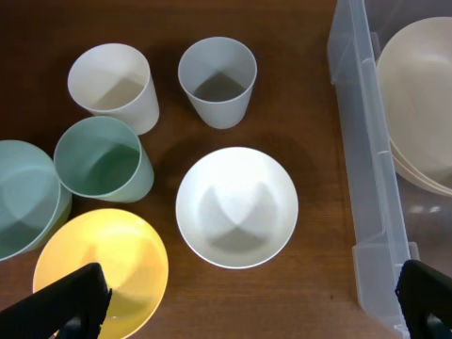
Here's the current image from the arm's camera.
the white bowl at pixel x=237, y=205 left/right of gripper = left
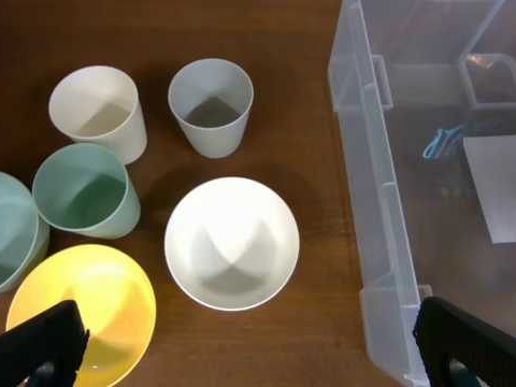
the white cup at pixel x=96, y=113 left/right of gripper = left
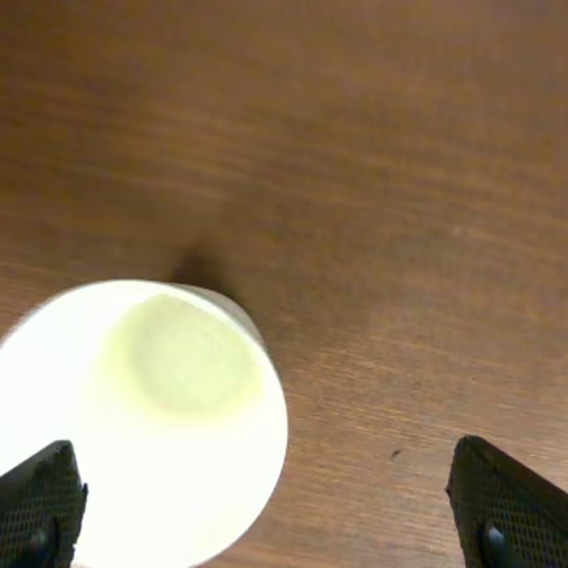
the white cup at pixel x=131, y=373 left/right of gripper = left
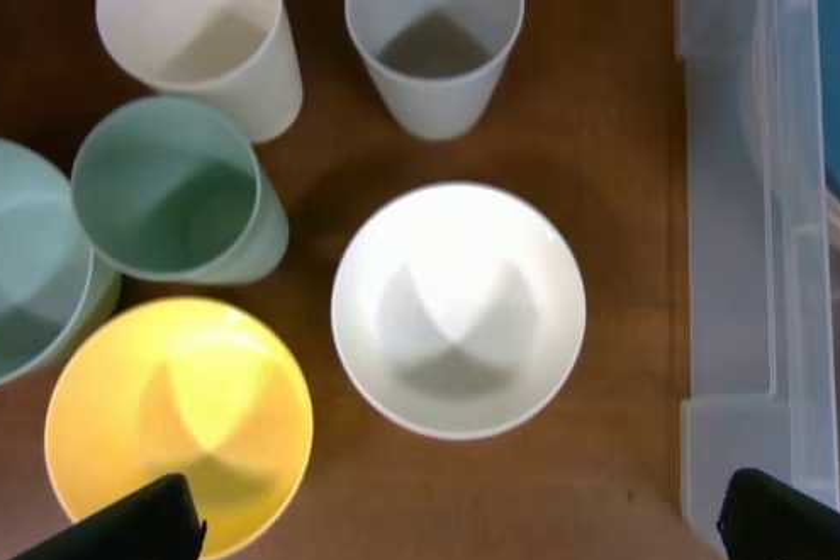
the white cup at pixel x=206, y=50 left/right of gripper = left
